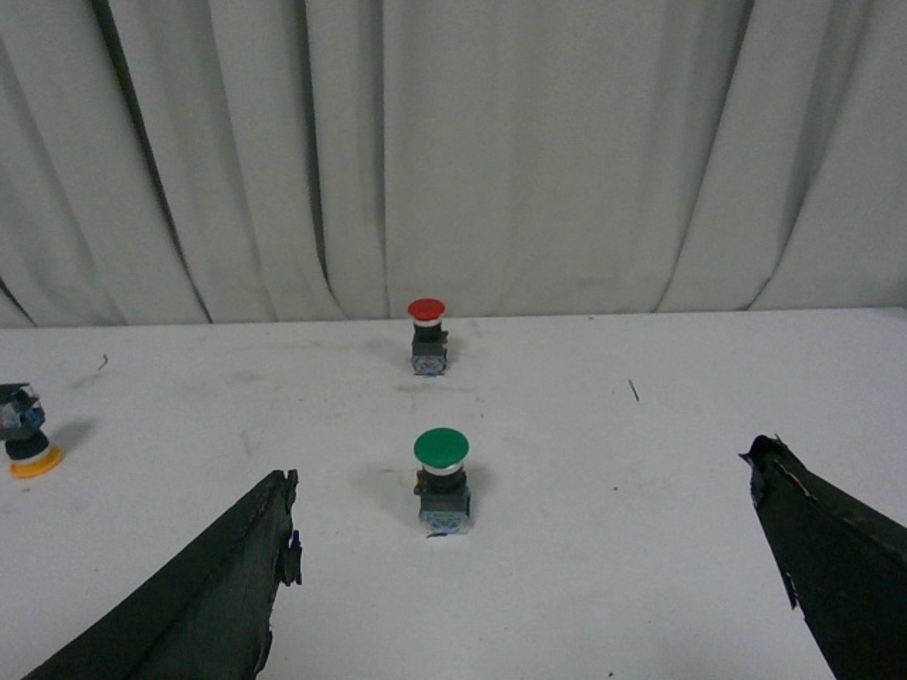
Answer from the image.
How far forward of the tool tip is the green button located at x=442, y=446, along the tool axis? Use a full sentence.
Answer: The approach-axis offset between the TCP and the green button located at x=442, y=446 is 0.224 meters.
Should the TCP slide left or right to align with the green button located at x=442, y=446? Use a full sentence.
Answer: Relative to the gripper, the green button located at x=442, y=446 is on the left.
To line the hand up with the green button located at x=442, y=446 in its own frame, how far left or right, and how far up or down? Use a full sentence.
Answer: The sideways and vertical offset from the gripper's axis to the green button located at x=442, y=446 is 0.017 meters left and 0.183 meters down.
